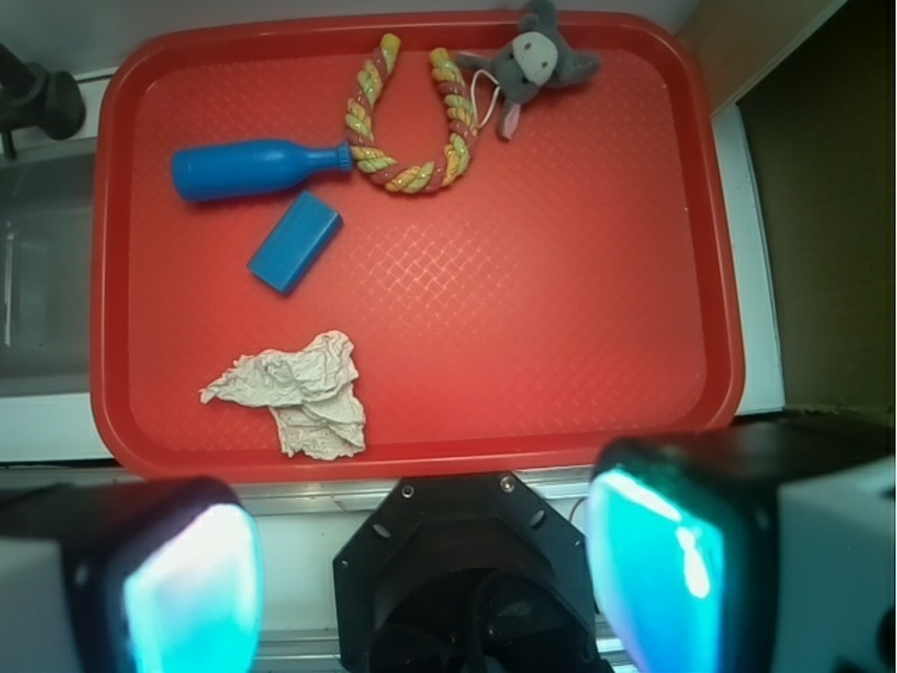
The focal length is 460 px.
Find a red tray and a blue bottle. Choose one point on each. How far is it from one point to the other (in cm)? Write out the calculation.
Red tray: pixel (589, 309), depth ≈ 27.7 cm
Blue bottle: pixel (252, 166), depth ≈ 25.9 cm
Difference in the image plane ≈ 21.3 cm
Depth difference = 27.7 − 25.9 = 1.8 cm
Straight-line distance = √(difference in the image plane² + depth difference²) = √(21.3² + 1.8²) = 21.4 cm
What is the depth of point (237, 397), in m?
0.26
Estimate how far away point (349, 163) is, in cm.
26.4
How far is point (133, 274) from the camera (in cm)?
27.4
